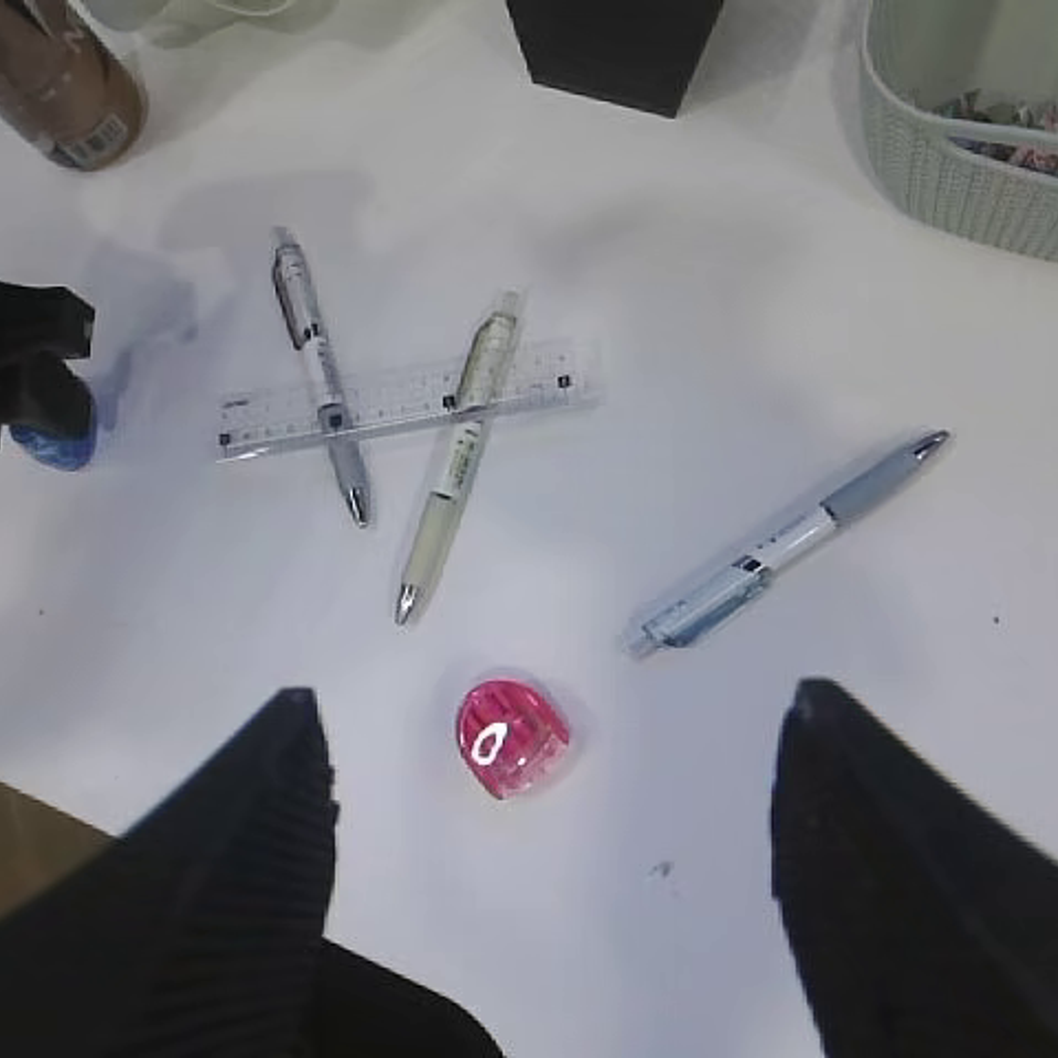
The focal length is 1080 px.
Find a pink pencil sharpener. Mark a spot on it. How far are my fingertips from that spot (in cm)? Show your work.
Where the fingertips would meet: at (544, 713), depth ≈ 12.1 cm
Pink pencil sharpener: at (510, 737), depth ≈ 40.4 cm
Ahead = object depth - fingertip depth = 40.4 - 12.1 = 28.3 cm
Right of the fingertips ≈ -1.5 cm
Down from the fingertips ≈ 6.8 cm
Total distance = √(ahead² + right² + down²) = √(28.3² + (-1.5)² + 6.8²) = 29.1 cm
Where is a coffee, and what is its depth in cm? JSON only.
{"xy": [40, 80], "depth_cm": 47.6}
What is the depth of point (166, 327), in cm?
50.4
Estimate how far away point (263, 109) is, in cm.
52.7
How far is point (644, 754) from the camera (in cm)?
41.1
